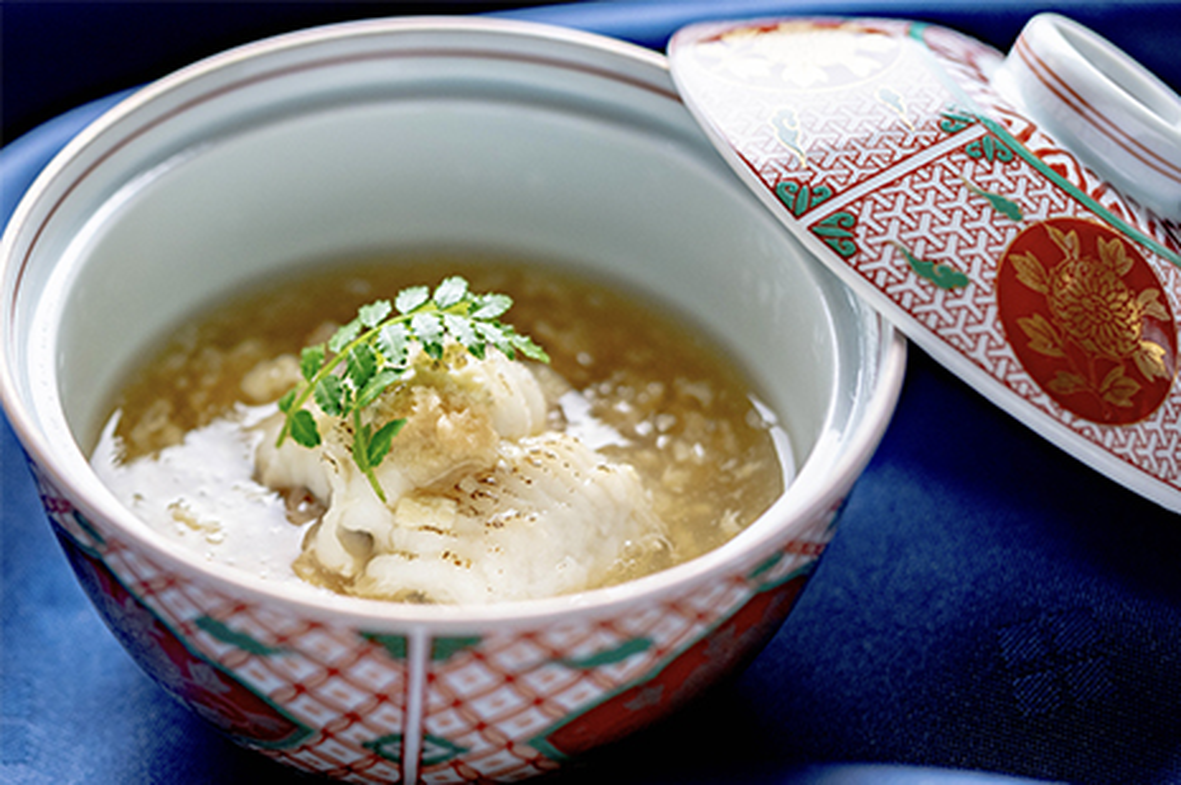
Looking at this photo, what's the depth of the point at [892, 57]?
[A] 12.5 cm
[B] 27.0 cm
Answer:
[B] 27.0 cm
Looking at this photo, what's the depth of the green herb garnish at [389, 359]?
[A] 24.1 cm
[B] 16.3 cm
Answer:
[A] 24.1 cm
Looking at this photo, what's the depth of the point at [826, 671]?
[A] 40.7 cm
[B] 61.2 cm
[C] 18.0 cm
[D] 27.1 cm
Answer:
[D] 27.1 cm
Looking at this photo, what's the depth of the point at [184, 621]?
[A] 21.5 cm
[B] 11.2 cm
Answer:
[A] 21.5 cm
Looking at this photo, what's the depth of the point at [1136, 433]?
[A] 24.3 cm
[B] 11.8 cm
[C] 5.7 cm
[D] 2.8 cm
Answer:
[A] 24.3 cm
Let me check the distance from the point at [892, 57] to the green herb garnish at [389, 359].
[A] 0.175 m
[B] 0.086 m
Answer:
[B] 0.086 m
